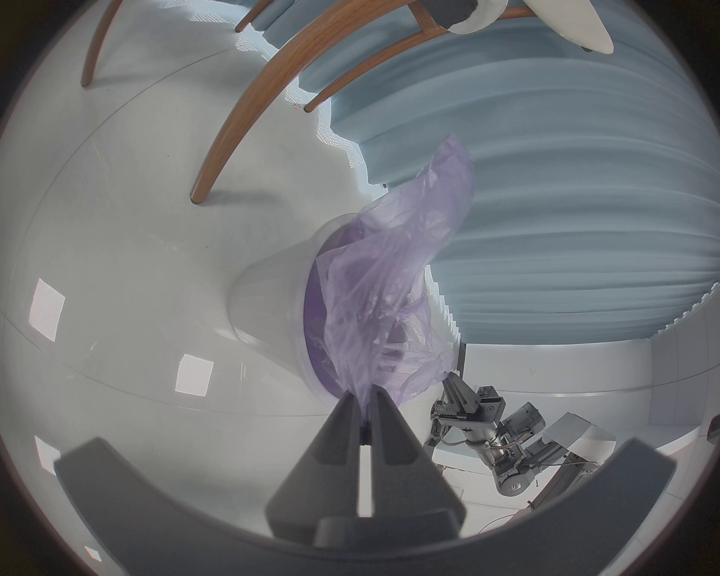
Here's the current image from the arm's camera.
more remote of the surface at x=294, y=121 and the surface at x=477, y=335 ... The surface at x=477, y=335
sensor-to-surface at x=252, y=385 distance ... 322 mm
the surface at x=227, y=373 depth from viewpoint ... 285 mm
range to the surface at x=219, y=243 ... 283 mm
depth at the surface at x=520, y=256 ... 711 mm
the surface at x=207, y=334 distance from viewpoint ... 265 mm
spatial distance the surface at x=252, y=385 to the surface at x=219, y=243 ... 267 mm
